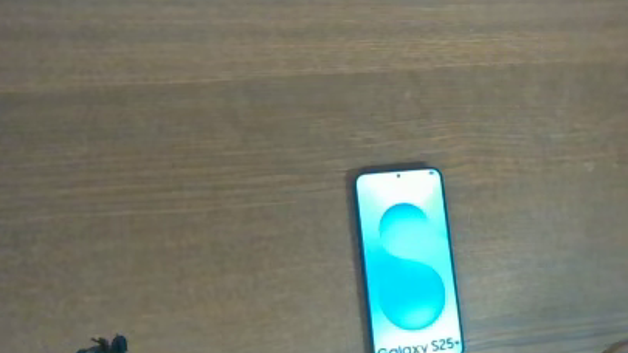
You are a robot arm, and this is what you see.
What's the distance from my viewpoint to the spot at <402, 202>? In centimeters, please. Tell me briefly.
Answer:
The spot at <402, 202> sits 40.8 centimeters from the camera.
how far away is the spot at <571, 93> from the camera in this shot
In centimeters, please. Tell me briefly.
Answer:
From where the picture was taken, the spot at <571, 93> is about 45.3 centimeters away.
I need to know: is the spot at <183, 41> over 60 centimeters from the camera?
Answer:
no
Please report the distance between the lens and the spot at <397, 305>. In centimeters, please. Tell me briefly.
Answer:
The camera is separated from the spot at <397, 305> by 39.2 centimeters.
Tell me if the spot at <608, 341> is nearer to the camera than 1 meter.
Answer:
yes
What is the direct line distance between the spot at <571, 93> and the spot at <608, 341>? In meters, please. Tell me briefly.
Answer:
Measured point to point, the spot at <571, 93> and the spot at <608, 341> are 0.230 meters apart.
